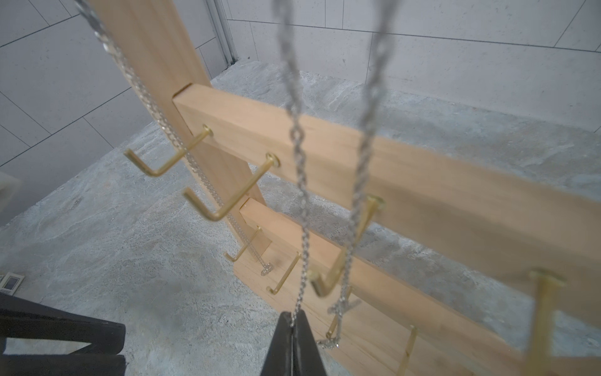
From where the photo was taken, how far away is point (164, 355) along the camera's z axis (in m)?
0.211

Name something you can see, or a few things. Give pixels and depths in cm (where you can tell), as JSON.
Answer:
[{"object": "necklace", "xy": [300, 182]}, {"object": "jewelry display stand", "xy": [423, 188], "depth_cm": 5.4}]

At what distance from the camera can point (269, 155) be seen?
0.085m

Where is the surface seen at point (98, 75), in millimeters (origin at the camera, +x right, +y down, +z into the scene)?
(-396, -238, 433)

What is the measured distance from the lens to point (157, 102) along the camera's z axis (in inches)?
3.80

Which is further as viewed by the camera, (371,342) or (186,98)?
(371,342)

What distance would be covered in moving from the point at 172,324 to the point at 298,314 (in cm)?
20.5

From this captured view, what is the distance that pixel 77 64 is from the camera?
0.405 m

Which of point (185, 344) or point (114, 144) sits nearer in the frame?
point (185, 344)

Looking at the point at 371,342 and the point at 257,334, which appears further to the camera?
the point at 257,334

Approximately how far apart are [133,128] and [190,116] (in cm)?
54.4

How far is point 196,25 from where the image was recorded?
529 mm

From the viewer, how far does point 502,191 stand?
0.050 metres

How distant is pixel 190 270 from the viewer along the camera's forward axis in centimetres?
25.7

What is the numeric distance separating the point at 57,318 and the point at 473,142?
17.91 inches

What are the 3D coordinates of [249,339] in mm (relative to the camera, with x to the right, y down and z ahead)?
(-40, 128, 207)

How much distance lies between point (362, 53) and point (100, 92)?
0.540 m

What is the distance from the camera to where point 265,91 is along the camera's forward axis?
457 millimetres
